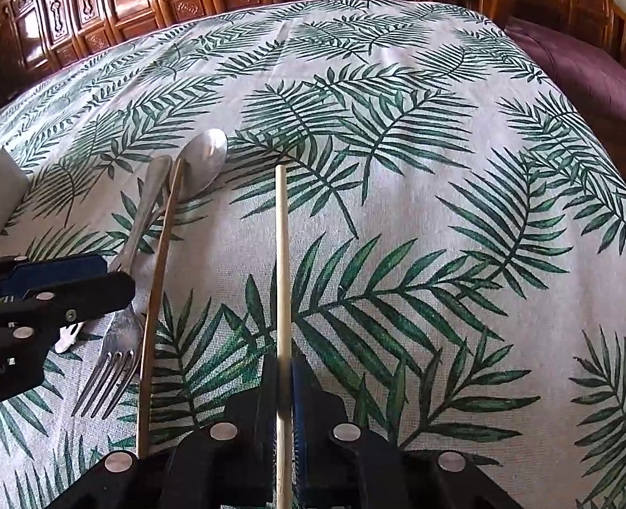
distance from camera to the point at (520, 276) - 0.142 metres
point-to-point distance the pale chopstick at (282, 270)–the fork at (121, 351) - 0.088 metres
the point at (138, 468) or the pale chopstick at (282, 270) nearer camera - the point at (138, 468)
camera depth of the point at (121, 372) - 0.132 metres
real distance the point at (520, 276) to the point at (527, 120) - 0.157 metres
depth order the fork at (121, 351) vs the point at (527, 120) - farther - the point at (527, 120)
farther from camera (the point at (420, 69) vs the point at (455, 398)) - the point at (420, 69)
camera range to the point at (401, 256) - 0.155 metres
